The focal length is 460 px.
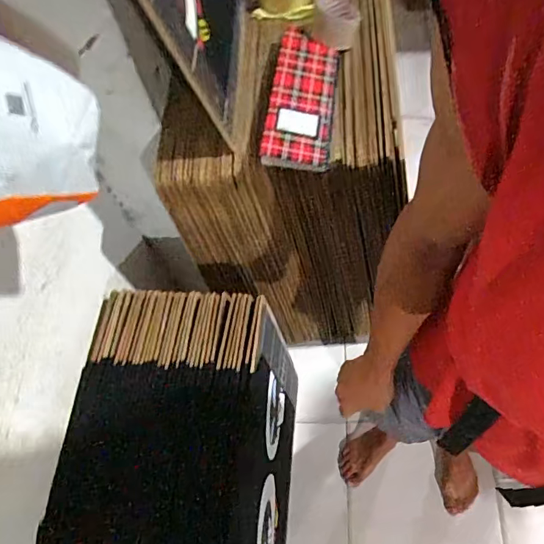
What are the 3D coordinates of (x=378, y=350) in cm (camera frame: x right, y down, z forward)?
(14.0, 10.4, 59.1)

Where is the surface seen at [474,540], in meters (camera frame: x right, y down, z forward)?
(0.538, 0.713, 1.143)

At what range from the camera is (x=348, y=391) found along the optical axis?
0.633 m

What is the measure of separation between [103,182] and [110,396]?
0.438 meters

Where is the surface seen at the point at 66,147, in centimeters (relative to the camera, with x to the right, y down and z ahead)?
(-20.7, -12.4, 50.1)

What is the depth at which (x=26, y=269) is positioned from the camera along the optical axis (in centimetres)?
76.8

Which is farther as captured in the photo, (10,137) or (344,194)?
(344,194)

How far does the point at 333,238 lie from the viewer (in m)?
1.033

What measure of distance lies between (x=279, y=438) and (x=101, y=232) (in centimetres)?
60.1

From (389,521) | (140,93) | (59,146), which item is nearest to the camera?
(59,146)

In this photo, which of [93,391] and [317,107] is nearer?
[317,107]

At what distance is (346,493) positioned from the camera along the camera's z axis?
4.035ft

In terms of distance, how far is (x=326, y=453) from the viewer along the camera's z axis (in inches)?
51.11

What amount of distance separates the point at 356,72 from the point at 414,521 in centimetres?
110.4

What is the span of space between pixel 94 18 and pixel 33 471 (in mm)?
695

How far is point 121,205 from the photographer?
106.4 cm

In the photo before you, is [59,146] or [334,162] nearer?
[59,146]

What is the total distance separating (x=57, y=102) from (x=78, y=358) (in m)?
0.508

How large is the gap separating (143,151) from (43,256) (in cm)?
26.9

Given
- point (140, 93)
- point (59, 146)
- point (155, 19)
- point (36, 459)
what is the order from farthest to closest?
1. point (140, 93)
2. point (36, 459)
3. point (155, 19)
4. point (59, 146)

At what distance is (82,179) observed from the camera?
21.05 inches

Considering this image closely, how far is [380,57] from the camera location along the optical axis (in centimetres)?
83.1

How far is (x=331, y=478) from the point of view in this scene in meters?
1.277
